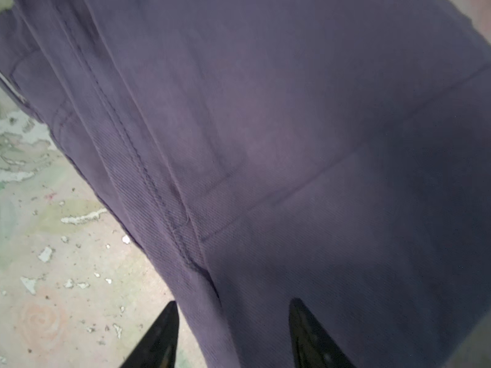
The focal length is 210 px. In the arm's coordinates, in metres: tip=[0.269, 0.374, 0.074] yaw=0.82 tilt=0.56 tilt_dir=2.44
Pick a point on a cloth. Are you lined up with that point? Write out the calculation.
Cloth: at (292, 142)
Going straight down, the gripper lands at: (231, 288)
Error right in the picture ~ 0.039 m
Error up in the picture ~ 0.083 m
Picture right, in the arm's axes = (cos(yaw), sin(yaw)) = (cos(0.82), sin(0.82)) = (0.682, 0.731)
Picture up, in the arm's axes = (-sin(yaw), cos(yaw)) = (-0.731, 0.682)
Move = error right * picture right + error up * picture up = 0.039 * (0.682, 0.731) + 0.083 * (-0.731, 0.682) = (-0.034, 0.085) m
Target = tip + move = (0.269, 0.374) + (-0.034, 0.085) = (0.235, 0.459) m
Length of the move = sqrt((-0.034)**2 + 0.085**2) = 0.092 m
Lined up (within 0.02 m)? 0.092 >= 0.02, so no
